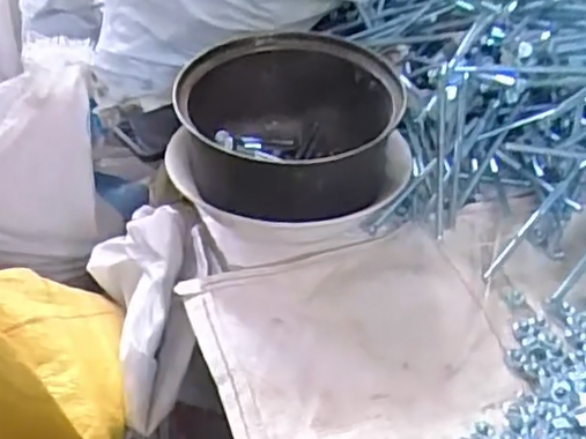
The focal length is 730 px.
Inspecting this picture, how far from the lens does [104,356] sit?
0.634m

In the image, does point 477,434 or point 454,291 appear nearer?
point 477,434

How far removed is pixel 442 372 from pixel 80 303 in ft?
1.165

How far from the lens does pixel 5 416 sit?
1.729ft

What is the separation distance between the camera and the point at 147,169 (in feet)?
2.871

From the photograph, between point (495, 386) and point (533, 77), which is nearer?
point (495, 386)

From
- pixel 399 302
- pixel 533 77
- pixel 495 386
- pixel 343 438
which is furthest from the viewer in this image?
pixel 533 77

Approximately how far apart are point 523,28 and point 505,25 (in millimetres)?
24

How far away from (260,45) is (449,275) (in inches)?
9.49

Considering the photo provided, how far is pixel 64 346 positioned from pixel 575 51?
0.504m

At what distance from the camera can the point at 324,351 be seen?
490 millimetres

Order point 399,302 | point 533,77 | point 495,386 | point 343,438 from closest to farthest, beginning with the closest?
point 343,438 → point 495,386 → point 399,302 → point 533,77

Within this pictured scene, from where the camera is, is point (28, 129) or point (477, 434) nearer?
point (477, 434)

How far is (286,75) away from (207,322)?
240mm

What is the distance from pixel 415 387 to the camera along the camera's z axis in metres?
0.469

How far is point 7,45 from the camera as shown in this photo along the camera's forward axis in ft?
3.880

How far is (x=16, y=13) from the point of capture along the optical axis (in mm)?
1198

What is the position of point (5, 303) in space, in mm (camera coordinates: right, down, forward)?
(-251, 73, 629)

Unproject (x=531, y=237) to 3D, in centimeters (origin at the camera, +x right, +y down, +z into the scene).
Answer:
(19.2, 1.5, 59.6)

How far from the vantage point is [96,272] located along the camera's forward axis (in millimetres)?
714

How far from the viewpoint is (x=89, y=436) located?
552 mm

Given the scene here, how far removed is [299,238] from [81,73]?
35.1cm

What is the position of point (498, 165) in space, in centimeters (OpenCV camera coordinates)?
(18.1, -4.7, 65.1)
